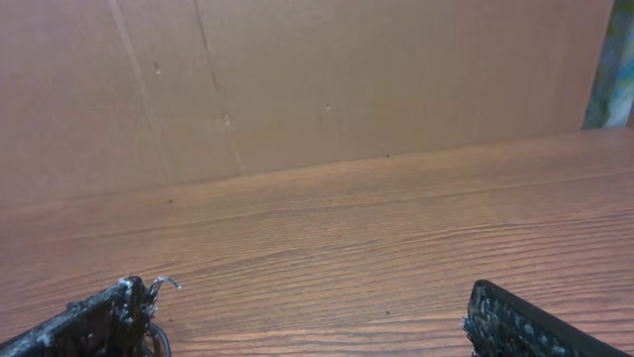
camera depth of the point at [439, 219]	41.8 centimeters
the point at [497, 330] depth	8.1 centimeters
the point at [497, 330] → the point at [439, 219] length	35.8 centimeters
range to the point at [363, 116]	59.6 centimeters
